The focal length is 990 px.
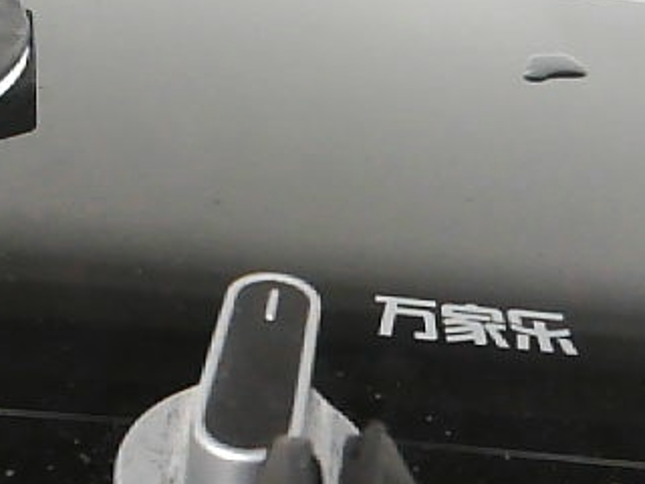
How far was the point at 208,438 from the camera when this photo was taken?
0.456ft

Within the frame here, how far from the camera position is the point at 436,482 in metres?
0.189

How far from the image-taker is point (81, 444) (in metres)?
0.188

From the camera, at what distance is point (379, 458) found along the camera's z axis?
0.105 meters

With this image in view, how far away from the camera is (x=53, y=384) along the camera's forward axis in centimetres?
20.1

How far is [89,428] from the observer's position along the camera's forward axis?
19.2 cm

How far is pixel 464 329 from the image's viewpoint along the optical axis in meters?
0.233

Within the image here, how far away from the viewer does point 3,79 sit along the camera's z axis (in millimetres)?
307

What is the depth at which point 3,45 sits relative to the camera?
1.042ft
